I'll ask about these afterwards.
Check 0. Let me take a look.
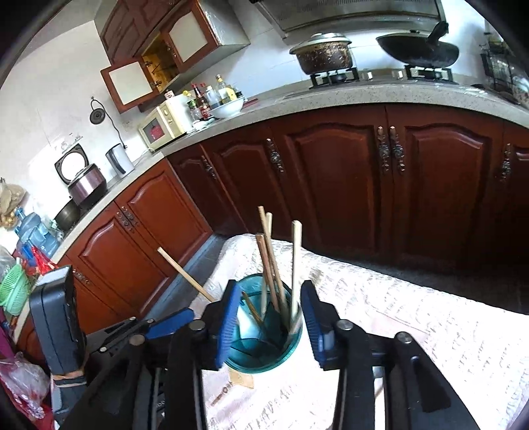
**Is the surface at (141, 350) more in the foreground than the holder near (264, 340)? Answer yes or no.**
Yes

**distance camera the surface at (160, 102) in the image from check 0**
1288 mm

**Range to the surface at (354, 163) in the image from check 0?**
600 mm

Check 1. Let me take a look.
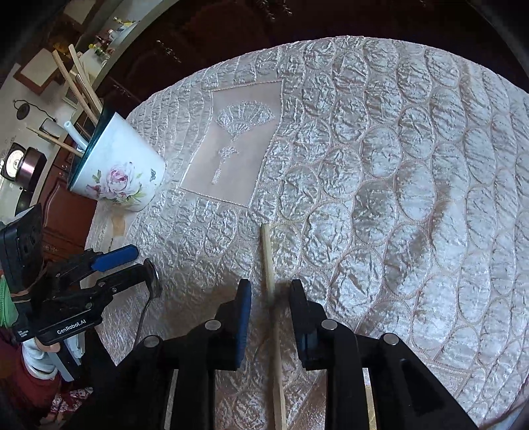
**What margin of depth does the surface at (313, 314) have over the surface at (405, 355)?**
34 mm

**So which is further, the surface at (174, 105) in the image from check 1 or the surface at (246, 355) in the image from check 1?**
The surface at (174, 105) in the image from check 1

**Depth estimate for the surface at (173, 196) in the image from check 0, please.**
1208 mm

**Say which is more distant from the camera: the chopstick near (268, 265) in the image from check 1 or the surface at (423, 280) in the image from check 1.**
The chopstick near (268, 265) in the image from check 1

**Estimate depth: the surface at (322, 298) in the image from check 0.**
328 mm

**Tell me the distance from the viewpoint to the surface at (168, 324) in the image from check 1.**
172 mm

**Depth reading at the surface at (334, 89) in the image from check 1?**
136 mm

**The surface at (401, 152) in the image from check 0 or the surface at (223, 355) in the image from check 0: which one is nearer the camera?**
The surface at (223, 355) in the image from check 0

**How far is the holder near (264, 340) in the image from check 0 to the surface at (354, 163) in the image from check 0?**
596 mm

